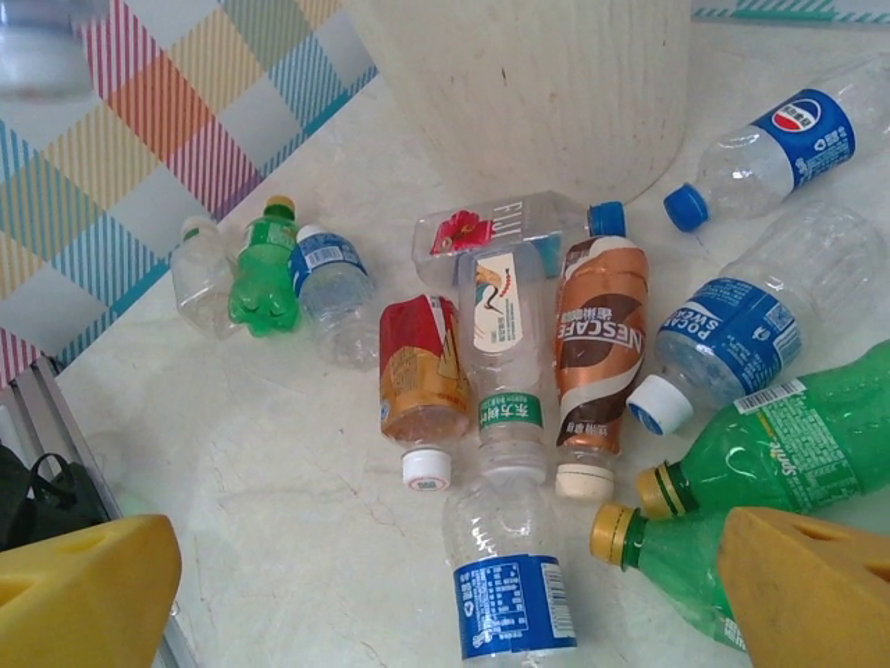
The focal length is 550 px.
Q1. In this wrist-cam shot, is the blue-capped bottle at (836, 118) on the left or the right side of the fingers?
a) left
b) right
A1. b)

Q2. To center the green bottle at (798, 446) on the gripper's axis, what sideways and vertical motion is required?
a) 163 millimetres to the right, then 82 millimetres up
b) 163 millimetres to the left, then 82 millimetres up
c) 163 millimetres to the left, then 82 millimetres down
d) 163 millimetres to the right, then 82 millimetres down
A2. d)

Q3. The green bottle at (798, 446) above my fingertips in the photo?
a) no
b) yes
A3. b)

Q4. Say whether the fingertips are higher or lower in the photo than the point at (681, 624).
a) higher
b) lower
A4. a)

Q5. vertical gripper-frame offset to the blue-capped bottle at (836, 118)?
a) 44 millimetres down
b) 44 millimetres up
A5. b)

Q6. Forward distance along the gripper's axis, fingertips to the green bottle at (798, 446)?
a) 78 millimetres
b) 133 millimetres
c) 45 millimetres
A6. b)

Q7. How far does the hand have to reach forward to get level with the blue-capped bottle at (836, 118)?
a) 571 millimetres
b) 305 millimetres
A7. b)

